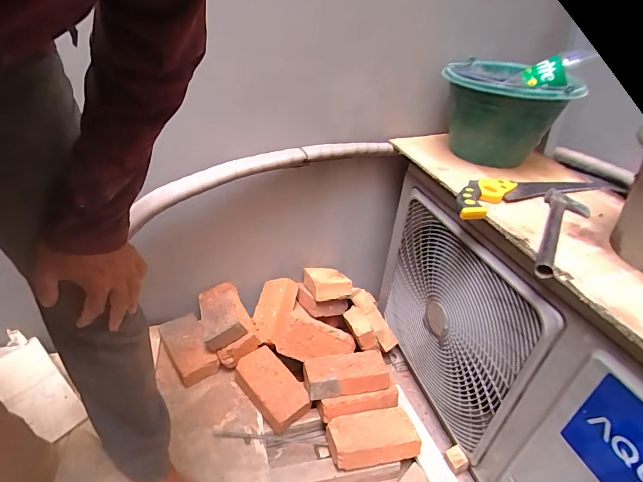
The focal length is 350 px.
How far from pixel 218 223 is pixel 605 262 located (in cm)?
82.0

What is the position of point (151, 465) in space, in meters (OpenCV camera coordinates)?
(-0.280, 0.370, 0.578)

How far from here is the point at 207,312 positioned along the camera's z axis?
2.979 feet

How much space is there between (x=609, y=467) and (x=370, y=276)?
68.9 cm

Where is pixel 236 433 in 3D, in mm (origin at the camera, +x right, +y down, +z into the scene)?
(-186, 420, 765)

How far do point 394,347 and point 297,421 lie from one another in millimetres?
361

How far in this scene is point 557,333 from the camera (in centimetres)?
48.8

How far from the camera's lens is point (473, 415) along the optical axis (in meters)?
0.730

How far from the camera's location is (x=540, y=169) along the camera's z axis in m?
0.719

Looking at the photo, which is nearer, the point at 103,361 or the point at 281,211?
the point at 103,361

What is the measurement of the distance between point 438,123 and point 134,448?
87.2 cm

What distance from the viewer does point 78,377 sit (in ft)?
1.736

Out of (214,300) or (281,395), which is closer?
(281,395)

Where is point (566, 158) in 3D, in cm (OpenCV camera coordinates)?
(52.6, -17.7, 75.3)

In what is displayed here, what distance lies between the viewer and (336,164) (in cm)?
87.8

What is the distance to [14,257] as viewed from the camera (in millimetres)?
405

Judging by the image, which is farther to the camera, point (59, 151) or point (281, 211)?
point (281, 211)

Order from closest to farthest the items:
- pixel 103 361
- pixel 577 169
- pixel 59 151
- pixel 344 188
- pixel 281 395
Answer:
1. pixel 59 151
2. pixel 103 361
3. pixel 577 169
4. pixel 281 395
5. pixel 344 188

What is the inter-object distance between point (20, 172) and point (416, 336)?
2.755 feet

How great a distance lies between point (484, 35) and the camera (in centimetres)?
75.1

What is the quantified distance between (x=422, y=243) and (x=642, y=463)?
0.496m

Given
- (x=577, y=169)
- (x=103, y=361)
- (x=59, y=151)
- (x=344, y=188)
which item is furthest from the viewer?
(x=344, y=188)

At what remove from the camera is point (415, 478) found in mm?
746
